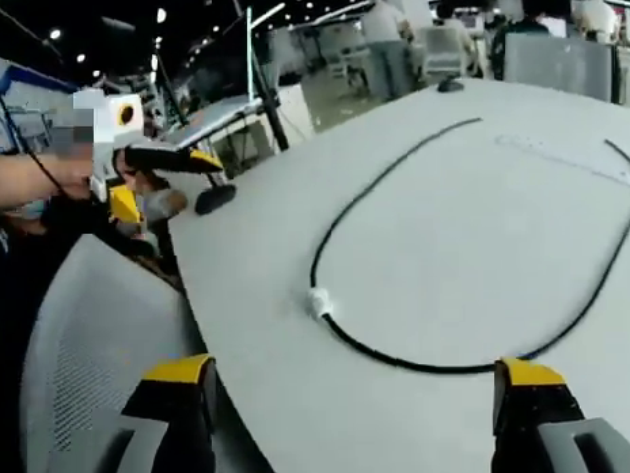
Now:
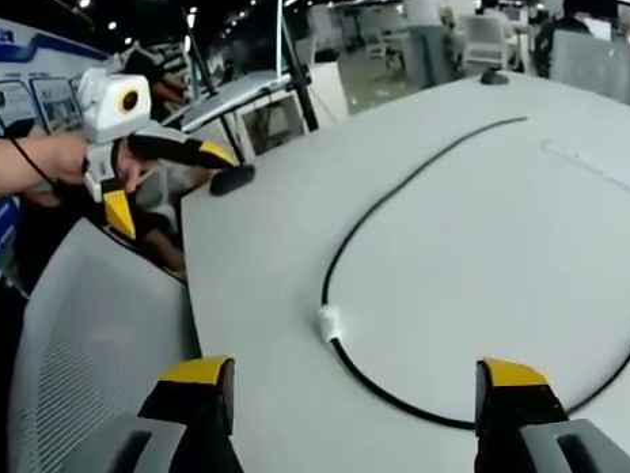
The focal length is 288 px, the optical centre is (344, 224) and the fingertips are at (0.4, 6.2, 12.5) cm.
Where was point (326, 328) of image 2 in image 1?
[317, 306]
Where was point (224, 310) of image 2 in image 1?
[222, 307]
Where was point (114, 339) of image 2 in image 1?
[122, 340]
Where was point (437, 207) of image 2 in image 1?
[407, 202]
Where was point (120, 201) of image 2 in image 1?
[127, 196]
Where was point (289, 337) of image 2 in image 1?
[284, 319]
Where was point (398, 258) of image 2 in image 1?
[376, 247]
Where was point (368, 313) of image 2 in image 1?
[354, 295]
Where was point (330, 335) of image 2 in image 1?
[321, 311]
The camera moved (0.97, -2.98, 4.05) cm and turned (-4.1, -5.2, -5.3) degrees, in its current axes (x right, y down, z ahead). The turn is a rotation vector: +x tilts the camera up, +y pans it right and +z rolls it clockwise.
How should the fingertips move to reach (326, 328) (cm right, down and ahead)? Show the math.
Same point in image 1: (317, 306)
Lens distortion: small
Corrected for the turn = (317, 306) rotated by (4.1, 5.2, 5.3) degrees = (337, 282)
Parallax in y = 282 - 328 = -46 px
Pixels from centre = 282 - 224 = 58 px
Depth = (focal length * move down - pixels from centre * move ahead) / parallax = (288 * (-2.98) - 58 * 4.05) / (-46) = (-858.24 - 234.9) / (-46) = -1093.14 / (-46) = 23.8 cm
Right of the camera: about -1.5 cm
Down from the camera: about 9.0 cm
From the fingertips = (right, down, depth) - fingertips = (-1.5, 9.0, 23.8) - (0.4, 6.2, 12.5) = (-1.9, 2.8, 11.3) cm
Would the fingertips close on that exact spot? no
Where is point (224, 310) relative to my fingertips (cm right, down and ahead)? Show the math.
Same point in image 1: (222, 307)
Lens distortion: noticeable, but triangulation still works here
Corrected for the turn = (222, 307) rotated by (4.1, 5.2, 5.3) degrees = (248, 273)
Parallax in y = 273 - 310 = -37 px
Pixels from centre = 273 - 224 = 49 px
Depth = (focal length * move down - pixels from centre * move ahead) / parallax = (288 * (-2.98) - 49 * 4.05) / (-37) = (-858.24 - 198.45) / (-37) = -1056.69 / (-37) = 28.6 cm
Right of the camera: about -13.1 cm
Down from the camera: about 9.4 cm
From the fingertips = (right, down, depth) - fingertips = (-13.1, 9.4, 28.6) - (0.4, 6.2, 12.5) = (-13.5, 3.2, 16.1) cm
Would the fingertips close on that exact spot? no
